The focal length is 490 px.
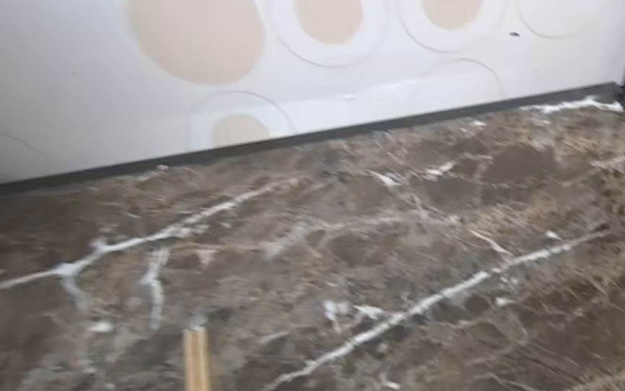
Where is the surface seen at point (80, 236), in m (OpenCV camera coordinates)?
(-0.178, 0.032, 0.473)

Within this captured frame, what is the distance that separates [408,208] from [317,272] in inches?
3.52

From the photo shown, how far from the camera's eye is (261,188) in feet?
1.516

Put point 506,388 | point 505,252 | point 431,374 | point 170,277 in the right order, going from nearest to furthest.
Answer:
point 506,388 → point 431,374 → point 505,252 → point 170,277

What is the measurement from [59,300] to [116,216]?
76 mm

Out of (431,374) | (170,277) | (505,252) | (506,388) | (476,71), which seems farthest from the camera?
(476,71)

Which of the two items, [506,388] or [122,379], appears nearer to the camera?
[506,388]

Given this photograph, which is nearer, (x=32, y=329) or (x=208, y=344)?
(x=208, y=344)

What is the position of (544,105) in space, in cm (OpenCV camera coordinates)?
(23.0, -8.6, 44.6)

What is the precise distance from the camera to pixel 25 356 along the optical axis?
0.407 metres

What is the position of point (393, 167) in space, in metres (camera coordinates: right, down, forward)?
(0.075, -0.024, 0.440)

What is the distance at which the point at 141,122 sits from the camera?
0.533 meters

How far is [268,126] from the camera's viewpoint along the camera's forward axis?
52.9 cm

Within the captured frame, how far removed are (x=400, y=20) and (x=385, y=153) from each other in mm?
116

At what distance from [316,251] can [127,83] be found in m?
0.235

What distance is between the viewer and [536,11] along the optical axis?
1.416 feet

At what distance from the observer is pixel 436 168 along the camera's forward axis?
427 mm

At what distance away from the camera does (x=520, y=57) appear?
46.3 cm

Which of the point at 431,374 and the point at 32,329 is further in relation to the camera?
the point at 32,329

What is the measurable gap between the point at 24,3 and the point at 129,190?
0.150 meters

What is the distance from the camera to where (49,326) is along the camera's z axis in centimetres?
41.9

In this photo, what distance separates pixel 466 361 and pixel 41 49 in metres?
0.420

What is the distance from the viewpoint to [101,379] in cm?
37.8
